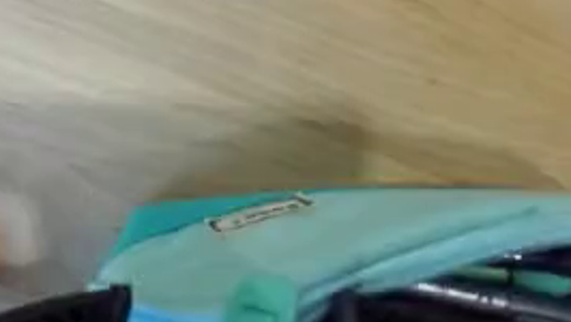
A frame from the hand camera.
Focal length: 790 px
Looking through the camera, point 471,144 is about 31.5 cm away.
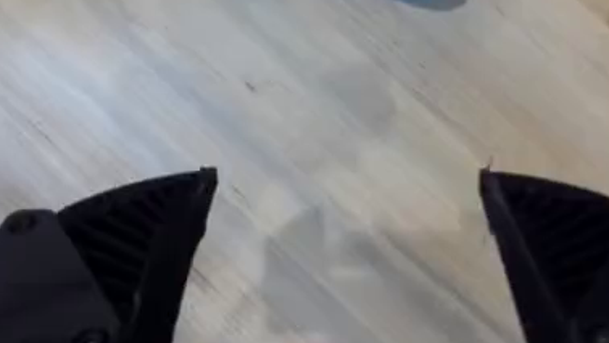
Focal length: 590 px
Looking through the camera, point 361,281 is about 42.6 cm away.
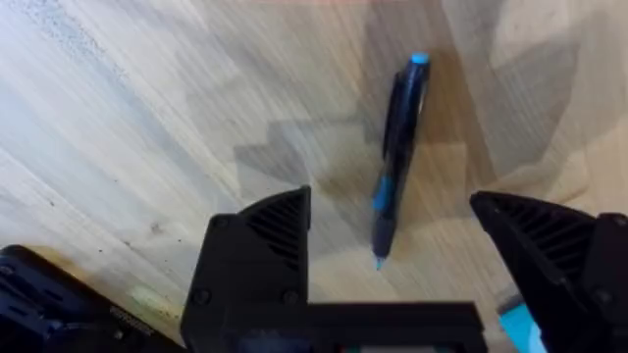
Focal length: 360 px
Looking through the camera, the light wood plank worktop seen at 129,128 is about 18.6 cm away.
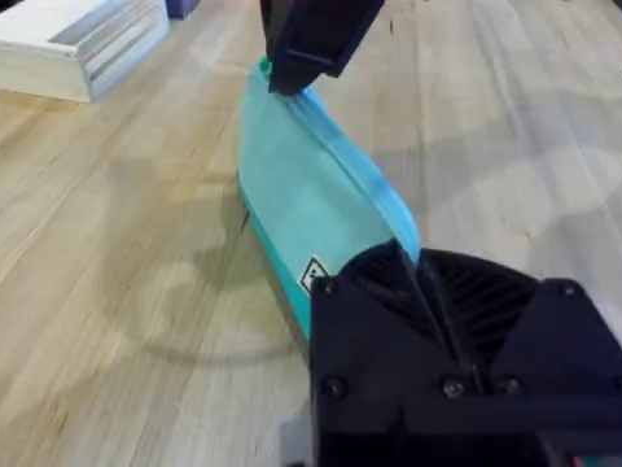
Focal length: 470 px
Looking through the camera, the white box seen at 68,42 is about 44.7 cm away.
